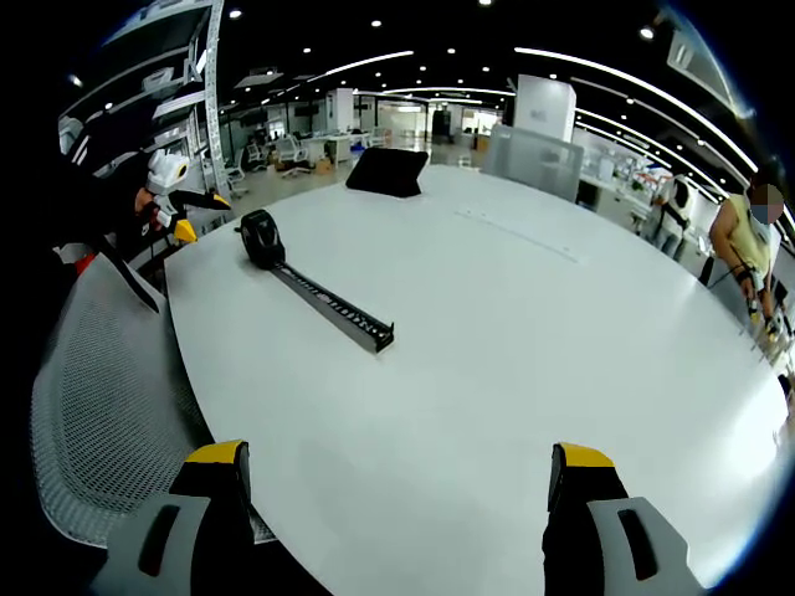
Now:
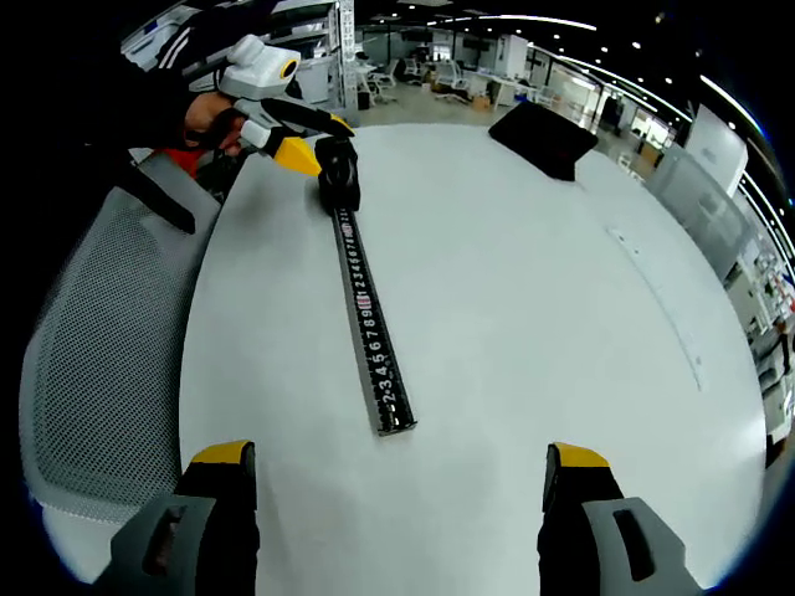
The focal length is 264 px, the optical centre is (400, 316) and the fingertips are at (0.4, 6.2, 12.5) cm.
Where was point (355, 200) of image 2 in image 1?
[282, 254]
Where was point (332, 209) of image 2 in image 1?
[268, 264]
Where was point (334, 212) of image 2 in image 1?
[271, 266]
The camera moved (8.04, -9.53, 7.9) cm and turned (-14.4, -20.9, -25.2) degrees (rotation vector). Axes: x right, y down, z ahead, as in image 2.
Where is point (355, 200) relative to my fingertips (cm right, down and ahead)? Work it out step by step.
Match in image 1: (282, 254)
Lens distortion: too large to triangulate
Estimated depth ≈ 27.9 cm
Right of the camera ≈ -5.1 cm
Down from the camera ≈ -13.4 cm
From the fingertips = (right, down, depth) - fingertips = (-5.1, -13.4, 27.9) - (0.4, 6.2, 12.5) = (-5.5, -19.6, 15.4) cm
Would closing now pinch that exact spot? no
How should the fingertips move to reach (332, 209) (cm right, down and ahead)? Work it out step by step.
Match in image 1: (268, 264)
Lens distortion: too large to triangulate
Estimated depth ≈ 28.3 cm
Right of the camera ≈ -8.0 cm
Down from the camera ≈ -12.6 cm
From the fingertips = (right, down, depth) - fingertips = (-8.0, -12.6, 28.3) - (0.4, 6.2, 12.5) = (-8.4, -18.8, 15.8) cm
Would closing now pinch that exact spot? no
